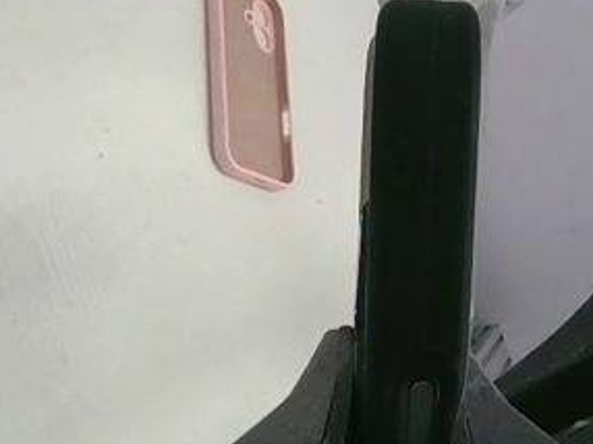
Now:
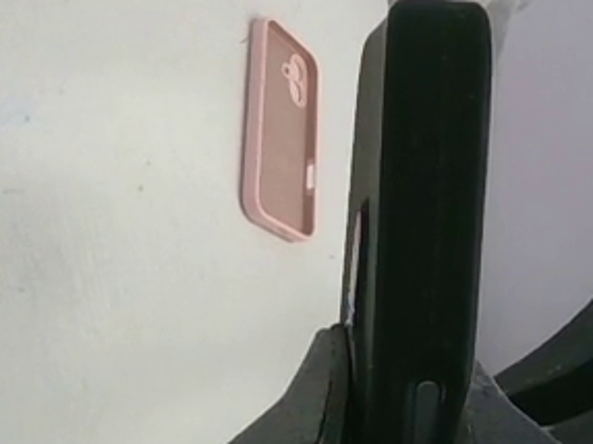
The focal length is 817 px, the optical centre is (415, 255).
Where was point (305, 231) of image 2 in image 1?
[285, 179]
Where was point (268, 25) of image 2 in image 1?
out of view
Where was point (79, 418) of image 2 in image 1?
[61, 388]
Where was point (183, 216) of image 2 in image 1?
[151, 179]
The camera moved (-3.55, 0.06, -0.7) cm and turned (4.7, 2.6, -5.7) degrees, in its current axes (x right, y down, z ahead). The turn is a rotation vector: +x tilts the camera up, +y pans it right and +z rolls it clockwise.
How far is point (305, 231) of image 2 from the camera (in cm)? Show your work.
Same point in image 1: (285, 179)
Lens distortion: small
With the camera's turn undone = (285, 179) rotated by (-4.7, -2.6, 5.7) degrees = (252, 231)
Disparity in x = 252 − 305 = -53 px
Pixels from centre = 252 − 415 = -163 px
Depth = (focal length × move right − pixels from centre × move ahead) ÷ disparity = (817 × (-3.55) − (-163) × (-0.7)) ÷ (-53) = (-2900.35 − 114.1) ÷ (-53) = -3014.45 ÷ (-53) = 56.9 cm
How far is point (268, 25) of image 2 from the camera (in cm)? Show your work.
Same point in image 1: out of view, so can't triangulate
Depth ≈ 56.8 cm
